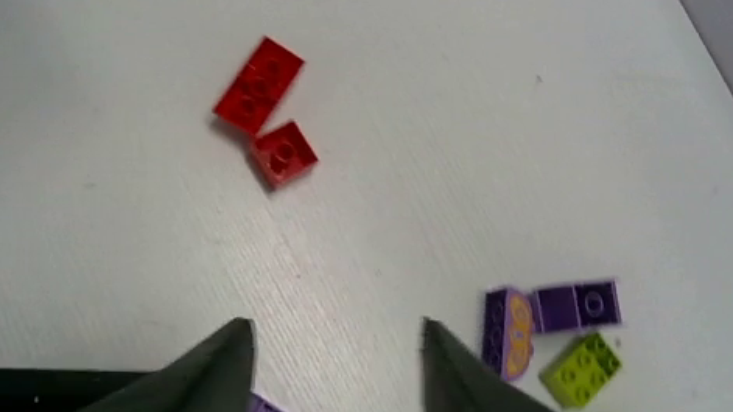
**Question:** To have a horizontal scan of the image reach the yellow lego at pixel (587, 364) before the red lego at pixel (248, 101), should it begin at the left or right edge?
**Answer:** right

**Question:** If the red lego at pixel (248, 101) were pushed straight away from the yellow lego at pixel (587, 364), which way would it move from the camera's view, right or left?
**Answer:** left

